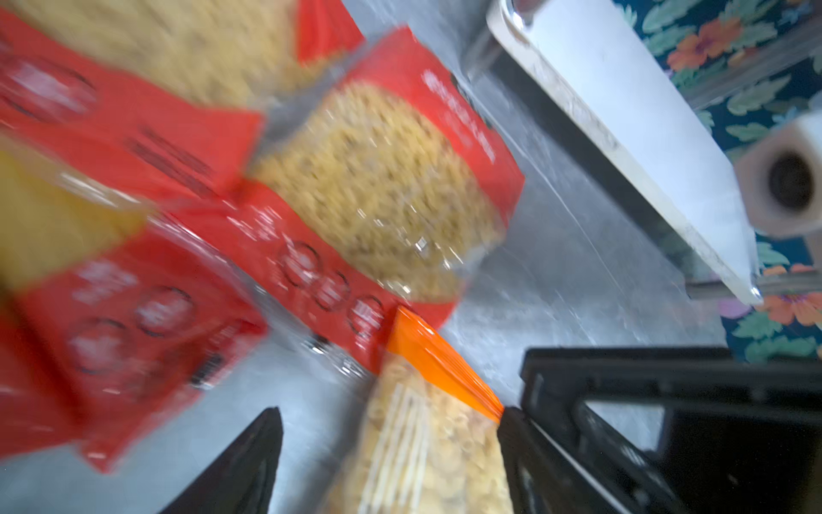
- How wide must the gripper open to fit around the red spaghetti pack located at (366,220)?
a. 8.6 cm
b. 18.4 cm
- b
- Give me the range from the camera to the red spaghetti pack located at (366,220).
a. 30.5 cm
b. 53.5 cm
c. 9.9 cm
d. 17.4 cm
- d
